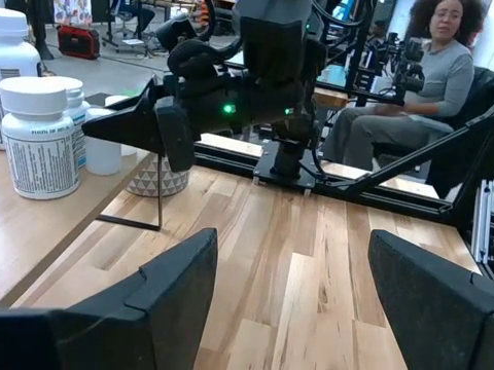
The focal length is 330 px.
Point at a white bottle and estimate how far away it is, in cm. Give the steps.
Location: (37, 126)
Edge pixels: (32, 77), (45, 198)
Apparent size = √((45 - 32)² + (198 - 77)²) = 122 px
True size ≈ 9.9 cm
Distance = focal length × true size / apparent size = 330 × 9.9 / 122 = 26.8 cm
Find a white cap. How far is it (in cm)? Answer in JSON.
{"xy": [33, 96], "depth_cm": 24.9}
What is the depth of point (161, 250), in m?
0.472
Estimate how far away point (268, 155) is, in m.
0.757
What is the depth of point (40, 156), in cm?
26.7
